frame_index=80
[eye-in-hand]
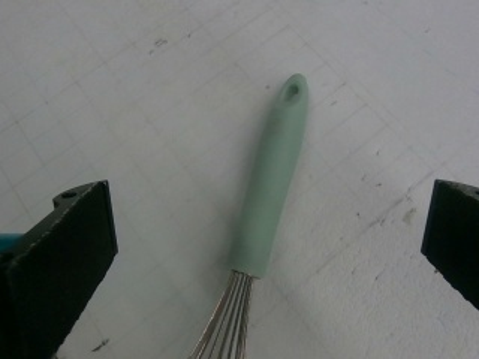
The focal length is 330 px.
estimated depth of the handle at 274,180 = 0.176 meters
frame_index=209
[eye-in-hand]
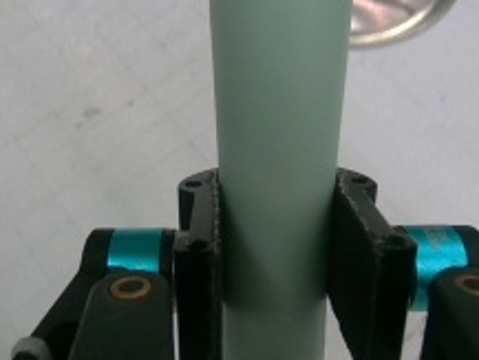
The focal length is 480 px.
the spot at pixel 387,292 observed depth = 0.076 meters
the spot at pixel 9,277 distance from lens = 0.218 meters
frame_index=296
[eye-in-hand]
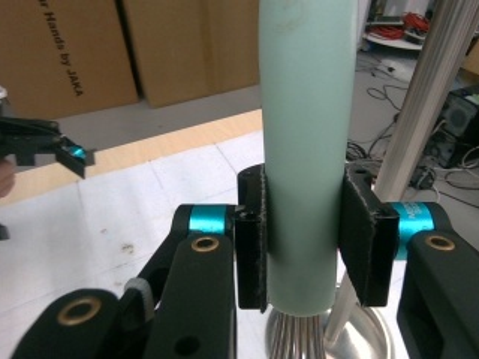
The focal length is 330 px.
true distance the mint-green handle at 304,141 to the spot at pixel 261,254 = 0.031 meters
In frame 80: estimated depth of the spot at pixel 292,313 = 0.182 meters
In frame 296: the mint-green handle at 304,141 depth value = 0.083 meters
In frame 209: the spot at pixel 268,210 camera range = 0.088 meters
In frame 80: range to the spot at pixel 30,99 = 0.218 meters
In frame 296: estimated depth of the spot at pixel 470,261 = 0.058 meters
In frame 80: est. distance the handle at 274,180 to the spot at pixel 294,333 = 0.085 meters
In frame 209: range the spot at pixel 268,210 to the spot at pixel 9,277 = 0.176 meters
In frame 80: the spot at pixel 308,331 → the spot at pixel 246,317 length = 0.036 meters
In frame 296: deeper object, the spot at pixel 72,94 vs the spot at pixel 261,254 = the spot at pixel 72,94
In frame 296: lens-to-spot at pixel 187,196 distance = 0.549 meters
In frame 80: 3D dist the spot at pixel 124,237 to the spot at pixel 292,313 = 0.107 meters
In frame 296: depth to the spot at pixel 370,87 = 2.302 meters
